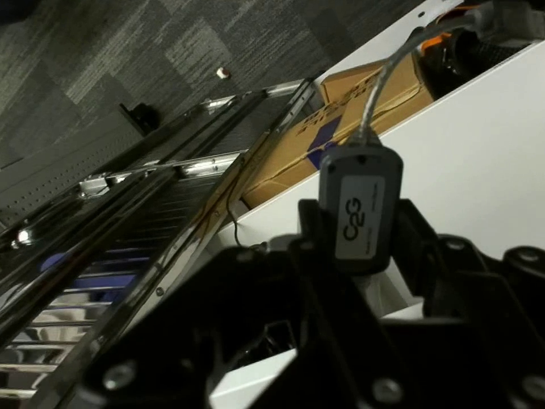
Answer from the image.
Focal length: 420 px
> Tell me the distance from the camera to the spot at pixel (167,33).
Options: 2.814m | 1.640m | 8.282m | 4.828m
1.640m
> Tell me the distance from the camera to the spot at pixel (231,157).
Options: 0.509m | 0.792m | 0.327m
0.792m
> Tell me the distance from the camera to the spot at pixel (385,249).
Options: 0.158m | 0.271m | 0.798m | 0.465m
0.158m
